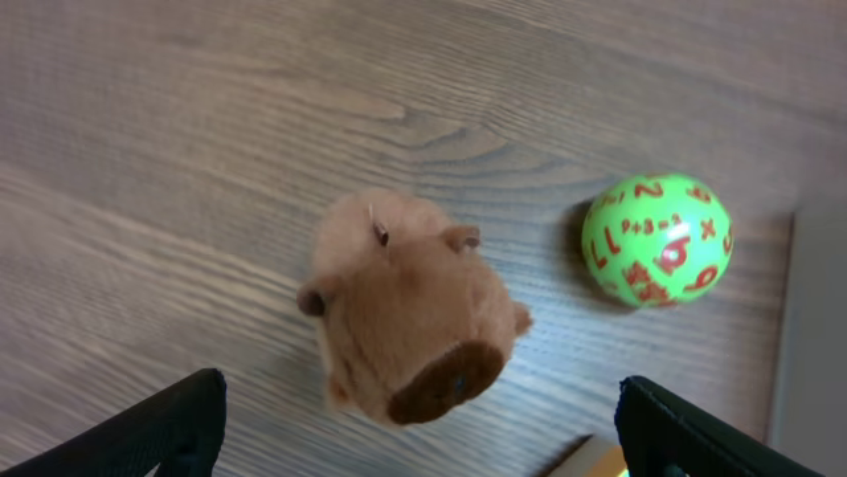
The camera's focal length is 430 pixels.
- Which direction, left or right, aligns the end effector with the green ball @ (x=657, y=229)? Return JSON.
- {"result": "right"}
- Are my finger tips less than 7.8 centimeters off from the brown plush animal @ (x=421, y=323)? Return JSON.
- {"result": true}
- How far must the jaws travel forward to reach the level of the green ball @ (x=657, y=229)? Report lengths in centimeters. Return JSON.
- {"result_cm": 9.6}
